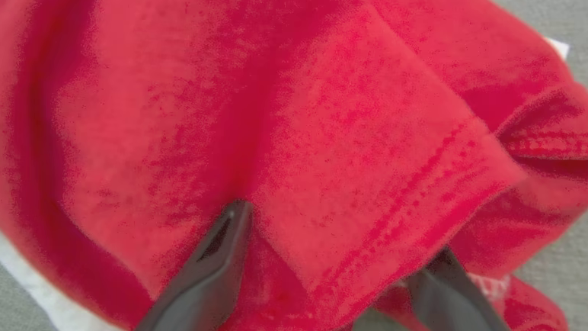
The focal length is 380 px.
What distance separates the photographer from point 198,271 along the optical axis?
0.081 m

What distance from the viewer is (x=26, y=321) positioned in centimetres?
19.5

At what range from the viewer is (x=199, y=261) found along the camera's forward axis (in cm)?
8.5

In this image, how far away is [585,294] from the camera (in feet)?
0.370

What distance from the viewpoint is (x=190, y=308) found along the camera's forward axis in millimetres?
73
